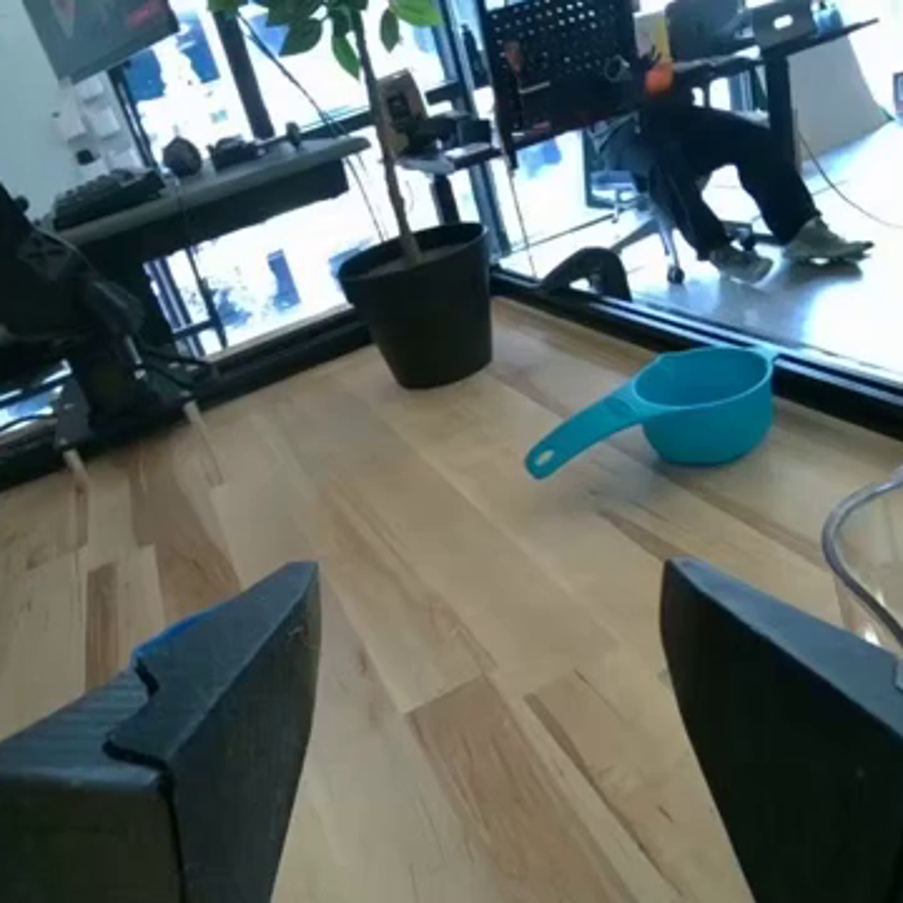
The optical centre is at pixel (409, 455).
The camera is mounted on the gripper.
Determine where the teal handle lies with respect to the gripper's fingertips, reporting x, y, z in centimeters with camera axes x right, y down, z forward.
(9.0, -4.0, 30.9)
